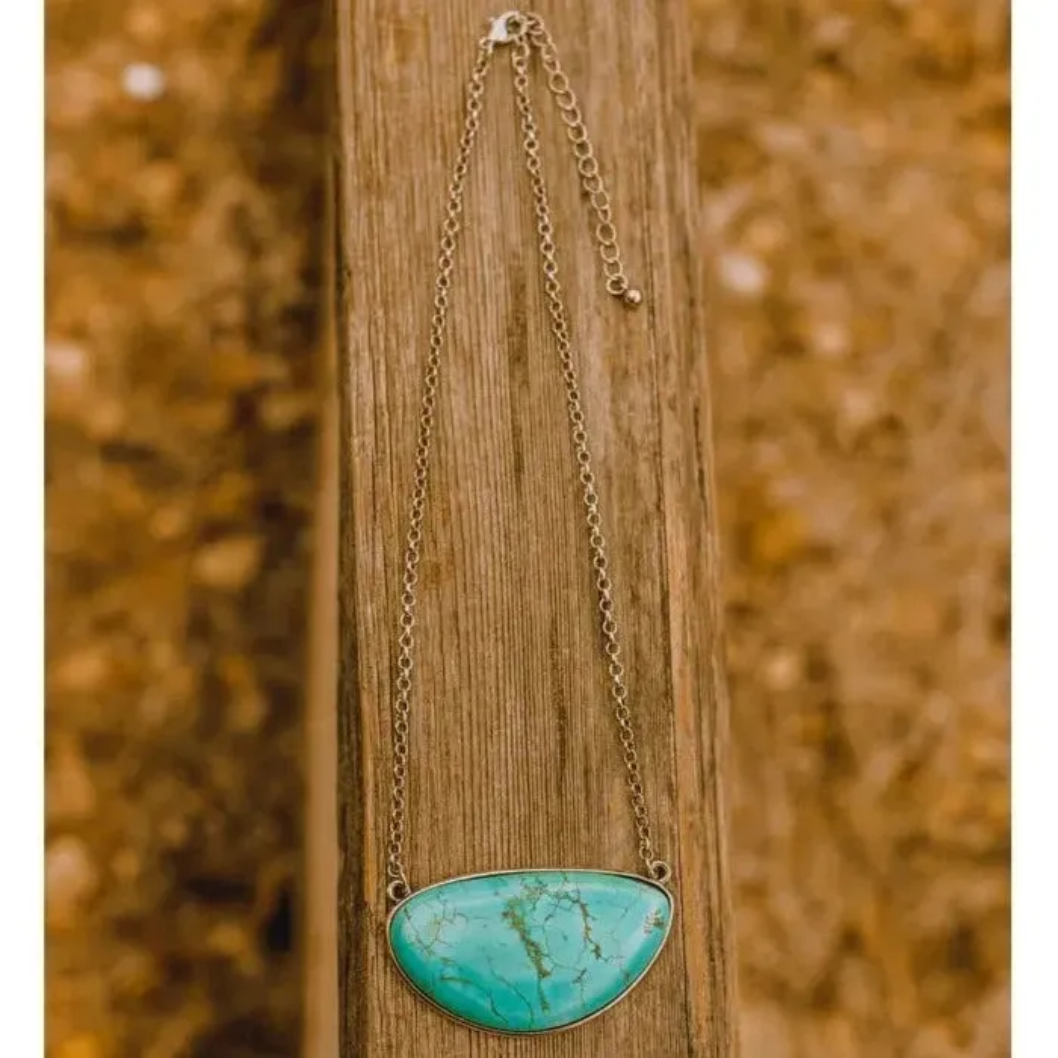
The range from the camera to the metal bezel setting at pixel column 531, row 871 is 39.5 centimetres.
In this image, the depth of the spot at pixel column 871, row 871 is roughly 47.9 centimetres.
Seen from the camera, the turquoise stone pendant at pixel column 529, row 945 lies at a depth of 39.2 centimetres.
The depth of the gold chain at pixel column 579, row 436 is 41.5 centimetres.
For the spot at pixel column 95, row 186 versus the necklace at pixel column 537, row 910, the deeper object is the spot at pixel column 95, row 186.
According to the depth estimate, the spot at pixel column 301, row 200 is 46.2 centimetres from the camera.
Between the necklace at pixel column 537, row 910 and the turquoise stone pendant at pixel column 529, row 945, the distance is 0.8 centimetres.
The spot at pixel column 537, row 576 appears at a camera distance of 41.2 centimetres.
